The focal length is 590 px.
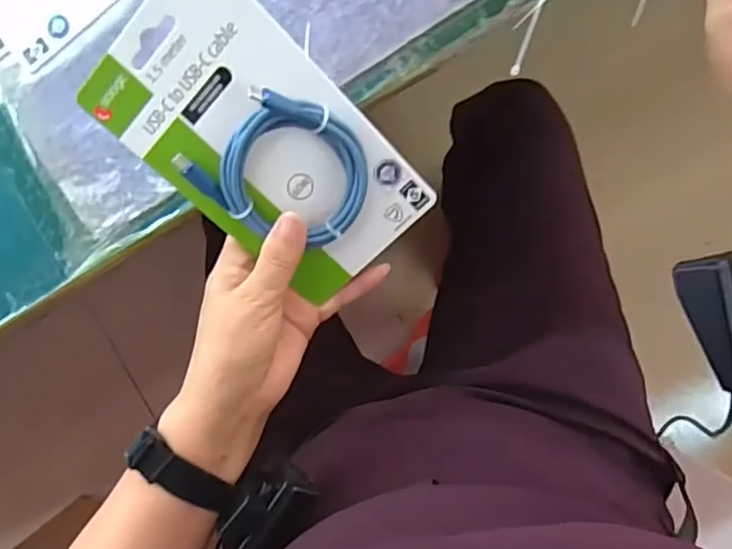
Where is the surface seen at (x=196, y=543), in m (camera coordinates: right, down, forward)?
(-0.103, 0.163, 0.332)

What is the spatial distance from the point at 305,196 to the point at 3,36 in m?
0.216

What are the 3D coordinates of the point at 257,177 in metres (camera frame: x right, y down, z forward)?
(-0.062, -0.053, 0.330)

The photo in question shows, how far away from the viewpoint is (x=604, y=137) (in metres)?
1.017

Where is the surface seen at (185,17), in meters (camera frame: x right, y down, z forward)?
(-0.090, -0.125, 0.296)

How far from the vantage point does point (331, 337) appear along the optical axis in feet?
1.980

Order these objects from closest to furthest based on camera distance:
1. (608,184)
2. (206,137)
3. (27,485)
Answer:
(206,137) < (608,184) < (27,485)

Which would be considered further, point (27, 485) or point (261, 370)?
point (27, 485)

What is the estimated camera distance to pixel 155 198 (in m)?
0.353

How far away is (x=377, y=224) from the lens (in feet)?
1.163

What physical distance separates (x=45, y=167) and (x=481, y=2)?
276 millimetres

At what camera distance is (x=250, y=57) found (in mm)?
308

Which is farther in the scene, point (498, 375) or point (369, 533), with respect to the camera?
point (498, 375)

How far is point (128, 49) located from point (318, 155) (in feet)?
0.361

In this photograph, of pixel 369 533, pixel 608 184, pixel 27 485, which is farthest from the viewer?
pixel 27 485

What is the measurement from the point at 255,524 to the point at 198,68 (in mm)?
257

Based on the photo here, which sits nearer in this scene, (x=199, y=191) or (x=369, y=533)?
(x=369, y=533)

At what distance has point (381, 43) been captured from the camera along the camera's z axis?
1.159 ft

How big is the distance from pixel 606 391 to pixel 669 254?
1.862ft

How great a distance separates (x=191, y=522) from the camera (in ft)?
1.078

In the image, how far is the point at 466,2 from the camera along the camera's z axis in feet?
1.160

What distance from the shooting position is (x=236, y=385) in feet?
1.053
